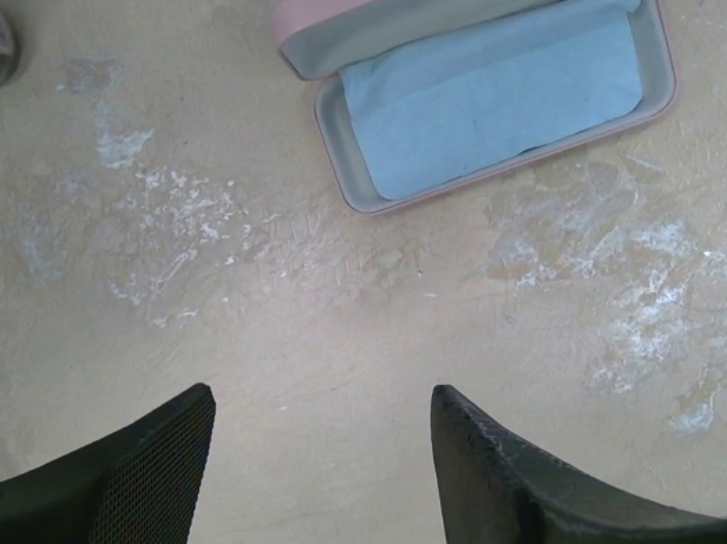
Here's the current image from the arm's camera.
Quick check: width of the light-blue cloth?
The breadth of the light-blue cloth is about 2.4 inches.
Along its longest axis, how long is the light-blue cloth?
The longest measurement of the light-blue cloth is around 5.4 inches.
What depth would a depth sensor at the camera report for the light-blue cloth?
Along the camera's viewing axis, the light-blue cloth is 10.4 inches out.
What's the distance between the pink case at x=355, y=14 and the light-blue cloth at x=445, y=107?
The distance from the pink case at x=355, y=14 to the light-blue cloth at x=445, y=107 is 3.3 inches.
